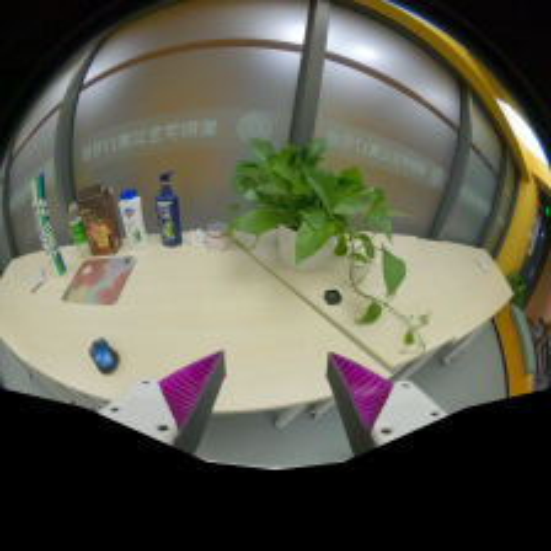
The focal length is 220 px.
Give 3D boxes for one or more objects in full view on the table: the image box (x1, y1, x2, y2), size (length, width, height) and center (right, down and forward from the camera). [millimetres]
1. small black object: [325, 290, 342, 305], [41, 26, 21], [146, 60, 534] mm

